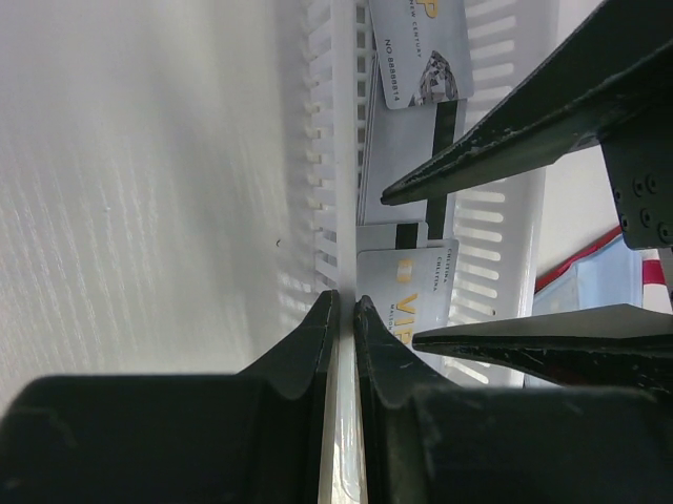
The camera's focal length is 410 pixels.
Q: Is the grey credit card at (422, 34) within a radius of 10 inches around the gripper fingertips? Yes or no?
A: Yes.
